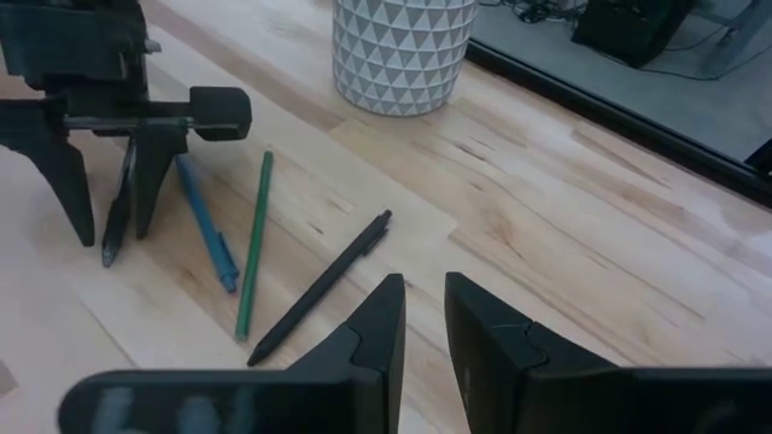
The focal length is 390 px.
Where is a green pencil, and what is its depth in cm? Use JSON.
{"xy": [261, 206], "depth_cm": 29.8}
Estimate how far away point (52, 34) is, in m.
0.196
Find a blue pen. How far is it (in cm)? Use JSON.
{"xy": [223, 263], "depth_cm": 26.3}
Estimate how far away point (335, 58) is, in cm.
38.6
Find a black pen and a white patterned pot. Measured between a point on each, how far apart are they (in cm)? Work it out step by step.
Black pen: pixel (374, 234), depth ≈ 29.0 cm
White patterned pot: pixel (401, 37), depth ≈ 32.6 cm
Offset in the image plane ≈ 16.4 cm
Depth offset = 32.6 - 29.0 = 3.6 cm
Straight-line distance = sqrt(offset in the image plane^2 + depth offset^2) = sqrt(16.4^2 + 3.6^2) = 16.8 cm
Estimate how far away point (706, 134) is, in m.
2.027
